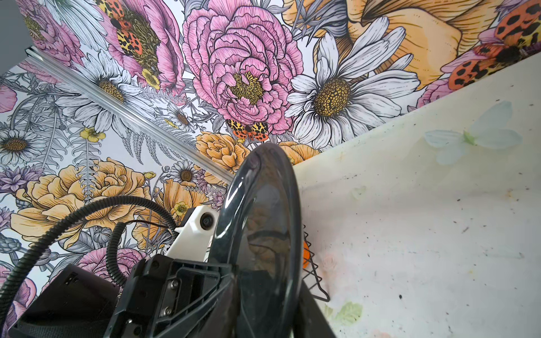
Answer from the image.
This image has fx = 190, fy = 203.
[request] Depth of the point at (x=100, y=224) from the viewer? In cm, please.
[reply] It's roughly 66.8 centimetres from the lens.
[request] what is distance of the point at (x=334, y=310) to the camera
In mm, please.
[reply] Approximately 336 millimetres.
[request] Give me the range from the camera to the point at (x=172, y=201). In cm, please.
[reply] It's 81.4 centimetres away.
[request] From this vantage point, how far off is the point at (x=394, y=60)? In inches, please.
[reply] Maybe 14.2 inches.
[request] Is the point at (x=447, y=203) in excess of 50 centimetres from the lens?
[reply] no
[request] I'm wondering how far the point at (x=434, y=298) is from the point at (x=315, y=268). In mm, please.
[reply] Straight line: 189 millimetres.
